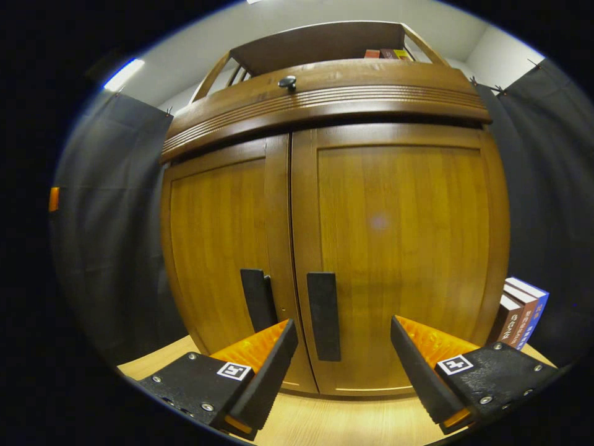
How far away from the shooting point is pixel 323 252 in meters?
0.23

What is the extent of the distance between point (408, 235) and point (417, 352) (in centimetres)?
16.0

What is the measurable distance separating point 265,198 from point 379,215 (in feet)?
0.47

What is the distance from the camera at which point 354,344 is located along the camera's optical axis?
226 millimetres

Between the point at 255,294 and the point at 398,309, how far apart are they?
18.2 cm

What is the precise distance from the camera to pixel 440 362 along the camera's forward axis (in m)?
0.05

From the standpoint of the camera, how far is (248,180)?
261 mm

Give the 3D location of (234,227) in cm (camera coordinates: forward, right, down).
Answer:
(27.0, -8.9, 0.6)

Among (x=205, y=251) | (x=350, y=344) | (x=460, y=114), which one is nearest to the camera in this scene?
(x=460, y=114)

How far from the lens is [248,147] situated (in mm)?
259

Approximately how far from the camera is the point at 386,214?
8.20 inches

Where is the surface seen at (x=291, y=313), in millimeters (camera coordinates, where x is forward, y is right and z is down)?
(246, -12, 139)

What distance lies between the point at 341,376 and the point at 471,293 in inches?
10.22

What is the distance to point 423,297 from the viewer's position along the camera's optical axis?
7.64 inches

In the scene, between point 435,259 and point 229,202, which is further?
point 229,202

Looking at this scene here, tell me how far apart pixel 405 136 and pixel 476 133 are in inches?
4.48

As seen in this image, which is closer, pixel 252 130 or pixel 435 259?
pixel 435 259

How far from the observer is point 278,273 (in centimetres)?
25.0

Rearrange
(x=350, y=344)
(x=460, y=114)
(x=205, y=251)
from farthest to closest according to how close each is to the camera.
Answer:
(x=205, y=251) → (x=350, y=344) → (x=460, y=114)

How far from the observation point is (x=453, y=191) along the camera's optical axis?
0.18 meters

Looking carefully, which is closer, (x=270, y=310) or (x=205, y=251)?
(x=270, y=310)

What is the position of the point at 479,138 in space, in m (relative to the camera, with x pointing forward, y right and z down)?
(0.155, 0.234, -0.136)

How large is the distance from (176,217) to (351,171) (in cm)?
30.2
